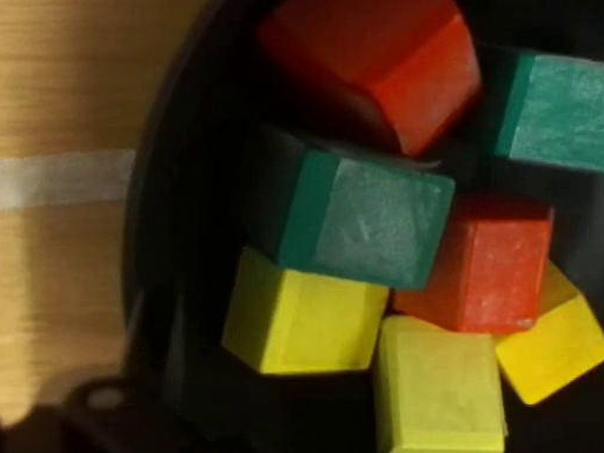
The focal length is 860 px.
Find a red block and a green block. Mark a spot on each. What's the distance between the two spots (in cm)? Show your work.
Red block: pixel (477, 298), depth ~ 20.1 cm
Green block: pixel (340, 206), depth ~ 18.4 cm
Difference across the image ~ 3.9 cm
Depth difference = 20.1 - 18.4 = 1.7 cm
Total distance = sqrt(difference across the image**2 + depth difference**2) = sqrt(3.9**2 + 1.7**2) = 4.3 cm
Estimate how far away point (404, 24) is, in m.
0.179
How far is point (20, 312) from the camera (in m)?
0.227
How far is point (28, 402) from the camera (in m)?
0.235
